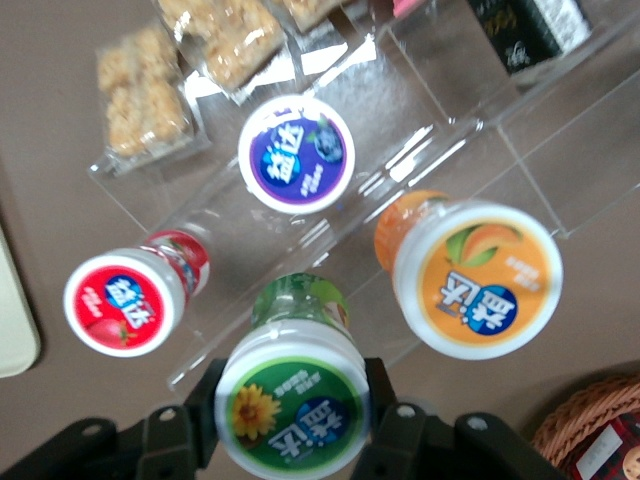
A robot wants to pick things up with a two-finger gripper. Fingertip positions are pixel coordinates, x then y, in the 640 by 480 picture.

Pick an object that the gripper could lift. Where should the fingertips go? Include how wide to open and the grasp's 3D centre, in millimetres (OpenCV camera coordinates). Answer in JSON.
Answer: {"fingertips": [[392, 334], [517, 186]], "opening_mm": 78, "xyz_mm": [52, 9, 157]}

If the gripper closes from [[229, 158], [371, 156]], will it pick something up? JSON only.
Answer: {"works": false, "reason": "blocked"}

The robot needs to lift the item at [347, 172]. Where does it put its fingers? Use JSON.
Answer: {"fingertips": [[289, 226], [312, 83]]}

